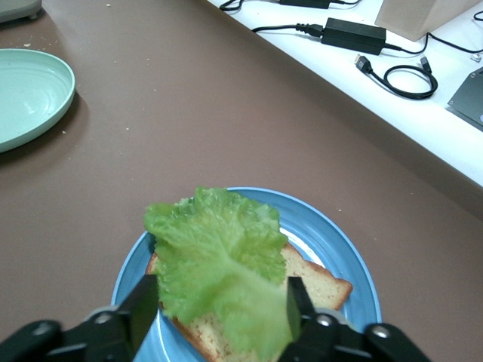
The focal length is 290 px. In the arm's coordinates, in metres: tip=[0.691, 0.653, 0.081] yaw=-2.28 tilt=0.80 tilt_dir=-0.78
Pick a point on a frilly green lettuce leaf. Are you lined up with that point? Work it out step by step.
Frilly green lettuce leaf: pixel (214, 253)
Spot straight below the gripper: (223, 305)
Error right in the picture ~ -0.007 m
Error up in the picture ~ 0.035 m
Picture right, in the arm's axes = (cos(yaw), sin(yaw)) = (cos(-2.28), sin(-2.28)) = (-0.651, -0.759)
Picture up, in the arm's axes = (-sin(yaw), cos(yaw)) = (0.759, -0.651)
Move = error right * picture right + error up * picture up = -0.007 * (-0.651, -0.759) + 0.035 * (0.759, -0.651) = (0.031, -0.017) m
New position = tip + move = (0.691, 0.653) + (0.031, -0.017) = (0.722, 0.636) m
Distance to move = sqrt(0.031**2 + (-0.017)**2) = 0.035 m
Lined up (within 0.02 m)? 0.035 >= 0.02, so no
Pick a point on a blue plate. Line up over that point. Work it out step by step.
Blue plate: pixel (355, 261)
Spot straight below the gripper: (223, 305)
Error right in the picture ~ 0.108 m
Error up in the picture ~ 0.041 m
Picture right, in the arm's axes = (cos(yaw), sin(yaw)) = (cos(-2.28), sin(-2.28)) = (-0.651, -0.759)
Picture up, in the arm's axes = (-sin(yaw), cos(yaw)) = (0.759, -0.651)
Move = error right * picture right + error up * picture up = 0.108 * (-0.651, -0.759) + 0.041 * (0.759, -0.651) = (-0.039, -0.109) m
New position = tip + move = (0.691, 0.653) + (-0.039, -0.109) = (0.652, 0.544) m
Distance to move = sqrt((-0.039)**2 + (-0.109)**2) = 0.116 m
Lined up already (within 0.02 m)? 0.116 >= 0.02, so no
